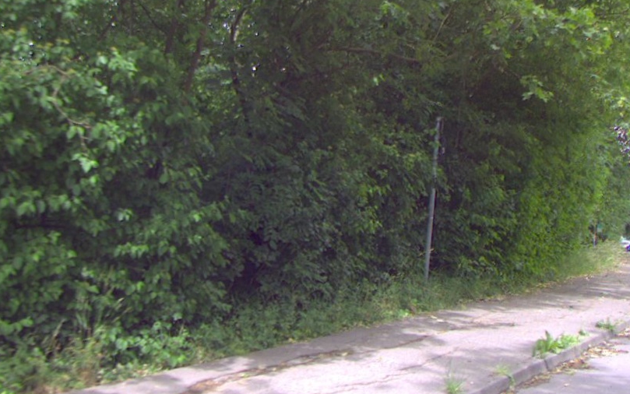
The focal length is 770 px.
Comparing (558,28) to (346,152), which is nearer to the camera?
(346,152)

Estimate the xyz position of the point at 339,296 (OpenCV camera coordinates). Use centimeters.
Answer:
(26, 112, 921)

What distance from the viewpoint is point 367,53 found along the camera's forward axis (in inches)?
528

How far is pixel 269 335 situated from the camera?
7829 millimetres

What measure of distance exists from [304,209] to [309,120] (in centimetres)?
126

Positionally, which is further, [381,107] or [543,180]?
[543,180]

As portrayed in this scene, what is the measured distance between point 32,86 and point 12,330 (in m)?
1.80

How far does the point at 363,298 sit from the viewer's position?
9.67 metres

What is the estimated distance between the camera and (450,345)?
806 centimetres

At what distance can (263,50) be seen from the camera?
9405 millimetres

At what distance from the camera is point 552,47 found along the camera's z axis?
44.0 ft

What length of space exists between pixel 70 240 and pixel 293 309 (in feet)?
12.3

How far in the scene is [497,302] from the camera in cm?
1181

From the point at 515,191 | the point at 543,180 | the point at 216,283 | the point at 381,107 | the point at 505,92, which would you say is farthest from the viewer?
the point at 505,92

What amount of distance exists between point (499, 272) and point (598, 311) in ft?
8.95

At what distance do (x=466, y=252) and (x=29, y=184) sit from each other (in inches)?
356

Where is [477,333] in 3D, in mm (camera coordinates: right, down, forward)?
(1725, 1432, 8774)

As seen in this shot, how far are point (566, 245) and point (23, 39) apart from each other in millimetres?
15706

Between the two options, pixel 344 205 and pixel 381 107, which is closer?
pixel 344 205

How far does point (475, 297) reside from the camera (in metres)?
12.3

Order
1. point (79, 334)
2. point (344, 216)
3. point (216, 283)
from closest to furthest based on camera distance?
point (79, 334)
point (216, 283)
point (344, 216)

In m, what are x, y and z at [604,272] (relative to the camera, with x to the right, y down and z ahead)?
(6.87, 1.76, 20.09)

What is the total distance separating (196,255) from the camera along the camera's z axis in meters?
7.69
